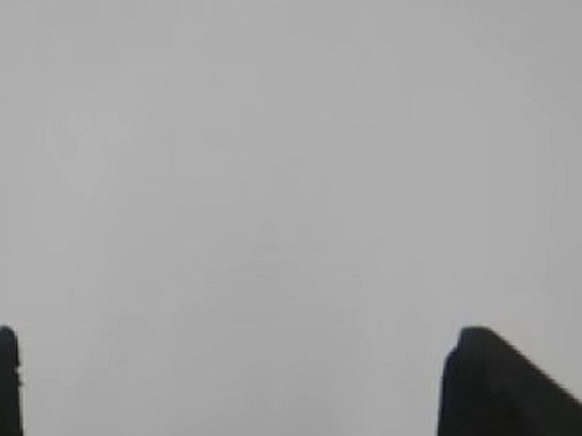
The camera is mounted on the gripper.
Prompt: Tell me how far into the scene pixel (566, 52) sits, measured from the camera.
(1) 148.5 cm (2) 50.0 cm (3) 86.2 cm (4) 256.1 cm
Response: 2

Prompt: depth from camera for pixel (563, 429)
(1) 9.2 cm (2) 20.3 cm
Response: 1

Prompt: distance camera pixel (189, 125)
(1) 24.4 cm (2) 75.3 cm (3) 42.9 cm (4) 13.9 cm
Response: 3

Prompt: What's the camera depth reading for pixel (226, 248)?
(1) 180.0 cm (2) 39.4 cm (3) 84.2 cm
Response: 2

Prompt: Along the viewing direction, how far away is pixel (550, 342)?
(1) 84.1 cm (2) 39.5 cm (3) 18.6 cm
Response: 2

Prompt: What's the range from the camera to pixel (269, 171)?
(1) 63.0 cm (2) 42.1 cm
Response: 2

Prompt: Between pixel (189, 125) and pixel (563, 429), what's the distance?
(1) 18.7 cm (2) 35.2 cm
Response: 2

